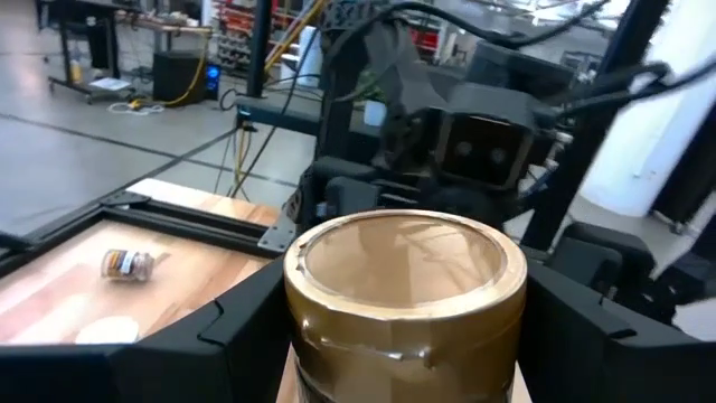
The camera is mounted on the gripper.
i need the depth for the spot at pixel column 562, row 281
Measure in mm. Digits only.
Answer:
83
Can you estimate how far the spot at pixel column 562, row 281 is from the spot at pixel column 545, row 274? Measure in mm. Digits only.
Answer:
4
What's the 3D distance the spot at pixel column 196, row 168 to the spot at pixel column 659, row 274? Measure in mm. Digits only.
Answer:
3103
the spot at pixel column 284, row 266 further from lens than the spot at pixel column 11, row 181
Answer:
No
